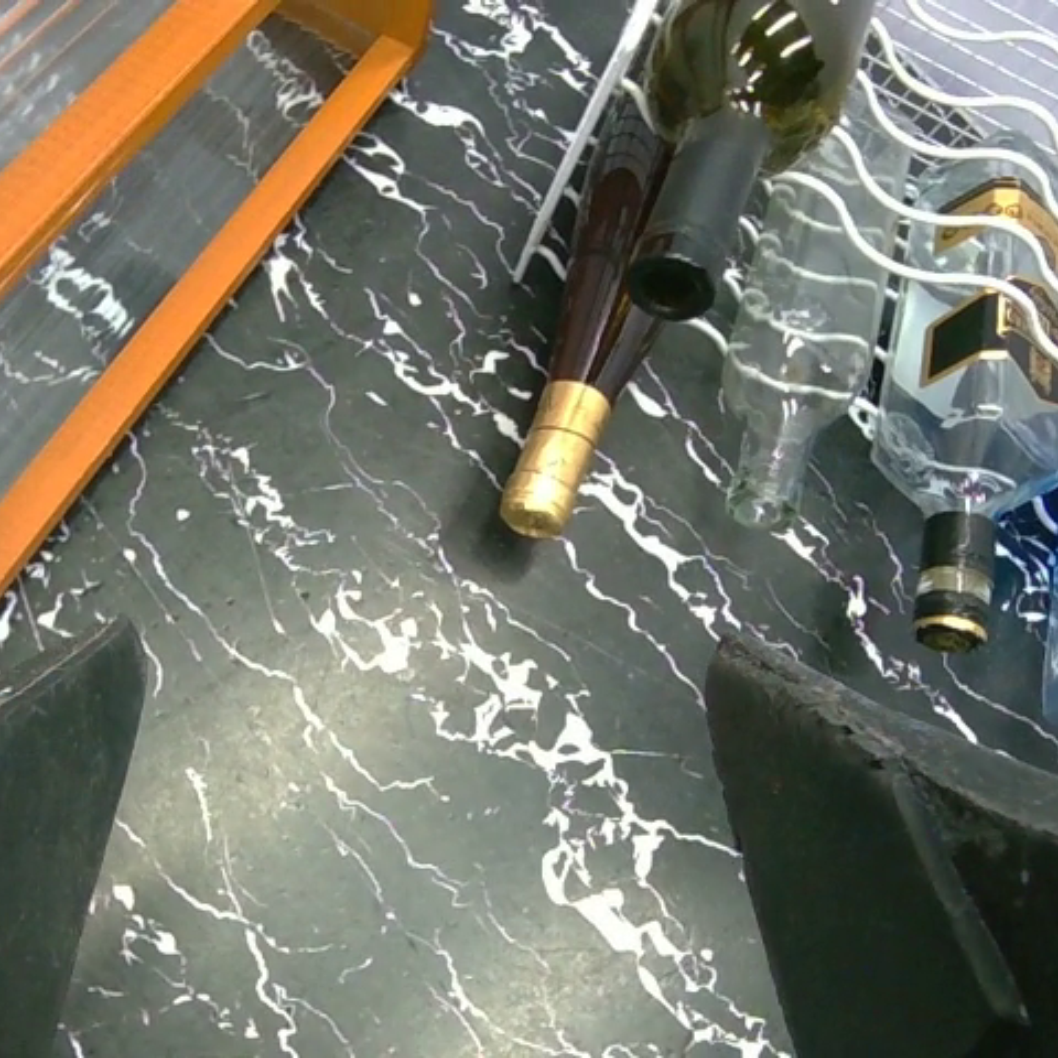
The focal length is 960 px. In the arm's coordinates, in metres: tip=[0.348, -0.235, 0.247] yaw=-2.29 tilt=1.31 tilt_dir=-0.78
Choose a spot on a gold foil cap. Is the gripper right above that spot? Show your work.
Gold foil cap: pixel (576, 408)
Spot straight below the gripper: (275, 832)
Gap right in the image ≈ 0.107 m
Gap up in the image ≈ 0.165 m
Image right, in the arm's axes = (cos(yaw), sin(yaw)) = (cos(-2.29), sin(-2.29)) = (-0.659, -0.752)
Image up, in the arm's axes = (-sin(yaw), cos(yaw)) = (0.752, -0.659)
Move = gap right × image right + gap up × image up = 0.107 × (-0.659, -0.752) + 0.165 × (0.752, -0.659) = (0.054, -0.189) m
Target = tip + move = (0.348, -0.235) + (0.054, -0.189) = (0.402, -0.424) m
Distance to move = √(0.054² + (-0.189)²) = 0.197 m
Lined up (within 0.02 m)? 0.197 ≥ 0.02, so no
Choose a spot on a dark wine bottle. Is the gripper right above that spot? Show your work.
Dark wine bottle: pixel (609, 329)
Spot straight below the gripper: (275, 832)
Gap right in the image ≈ 0.123 m
Gap up in the image ≈ 0.206 m
Image right, in the arm's axes = (cos(yaw), sin(yaw)) = (cos(-2.29), sin(-2.29)) = (-0.659, -0.752)
Image up, in the arm's axes = (-sin(yaw), cos(yaw)) = (0.752, -0.659)
Move = gap right × image right + gap up × image up = 0.123 × (-0.659, -0.752) + 0.206 × (0.752, -0.659) = (0.074, -0.228) m
Target = tip + move = (0.348, -0.235) + (0.074, -0.228) = (0.422, -0.463) m
Distance to move = √(0.074² + (-0.228)²) = 0.240 m
Lined up (within 0.02 m)? 0.240 ≥ 0.02, so no
